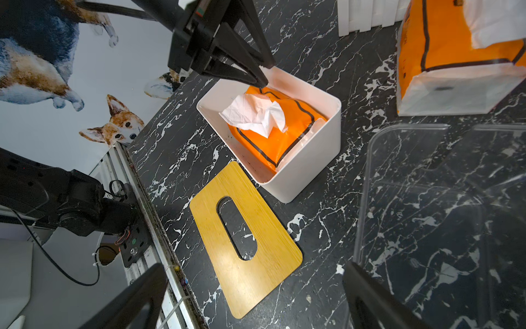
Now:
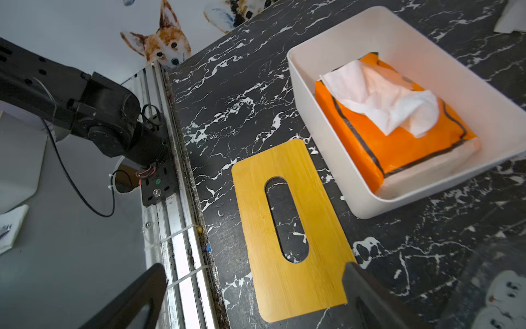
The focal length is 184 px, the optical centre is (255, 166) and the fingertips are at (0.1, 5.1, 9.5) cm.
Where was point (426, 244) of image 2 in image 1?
[333, 202]
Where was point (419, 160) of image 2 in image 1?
[291, 146]
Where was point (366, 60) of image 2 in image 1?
[249, 91]
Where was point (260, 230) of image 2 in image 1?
[220, 245]
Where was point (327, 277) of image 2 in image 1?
[274, 260]
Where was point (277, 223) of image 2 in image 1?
[231, 234]
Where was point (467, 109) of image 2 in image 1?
[314, 101]
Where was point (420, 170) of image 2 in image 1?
[295, 152]
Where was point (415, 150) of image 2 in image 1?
[286, 140]
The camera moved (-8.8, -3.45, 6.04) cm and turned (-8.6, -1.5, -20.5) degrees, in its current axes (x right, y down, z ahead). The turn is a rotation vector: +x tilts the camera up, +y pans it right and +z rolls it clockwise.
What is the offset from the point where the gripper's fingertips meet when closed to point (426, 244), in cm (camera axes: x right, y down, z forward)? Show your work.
Match in image 1: (333, 202)
Lens distortion: small
Corrected for the turn = (333, 202) rotated by (8.6, 1.5, 20.5) degrees = (324, 200)
Disparity in x = 324 - 426 = -102 px
Pixels from centre = 324 - 255 = 69 px
Depth = (focal length × move right - pixels from centre × move ahead) / disparity = (184 × (-8.8) - 69 × 6.04) / (-102) = (-1619.2 - 416.76) / (-102) = -2035.96 / (-102) = 20.0 cm
Right of the camera ≈ 18.7 cm
Down from the camera ≈ 7.8 cm
Offset = (right, down, depth) - fingertips = (18.7, 7.8, 20.0) - (0.1, 5.1, 9.5) = (18.6, 2.7, 10.5) cm
Between the fingers? no
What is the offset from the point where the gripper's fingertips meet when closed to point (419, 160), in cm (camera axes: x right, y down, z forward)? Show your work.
Match in image 1: (291, 146)
Lens distortion: small
Corrected for the turn = (291, 146) rotated by (8.6, 1.5, 20.5) degrees = (307, 133)
Disparity in x = 307 - 419 = -112 px
Pixels from centre = 307 - 255 = 52 px
Depth = (focal length × move right - pixels from centre × move ahead) / disparity = (184 × (-8.8) - 52 × 6.04) / (-112) = (-1619.2 - 314.08) / (-112) = -1933.28 / (-112) = 17.3 cm
Right of the camera = (x - centre x) × depth / focal length = (419 - 255) × 17.3 / 184 = 15.4 cm
Down from the camera = (y - centre y) × depth / focal length = (160 - 166) × 17.3 / 184 = -0.6 cm
Offset = (right, down, depth) - fingertips = (15.4, -0.6, 17.3) - (0.1, 5.1, 9.5) = (15.3, -5.7, 7.8) cm
Between the fingers? no
